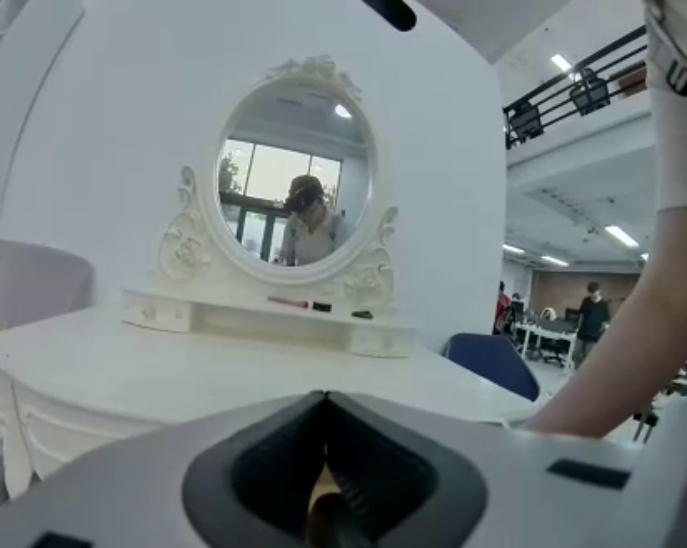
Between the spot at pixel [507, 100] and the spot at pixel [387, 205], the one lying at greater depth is the spot at pixel [507, 100].
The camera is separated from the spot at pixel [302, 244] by 699 mm.
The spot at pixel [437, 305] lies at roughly 807 mm from the camera.
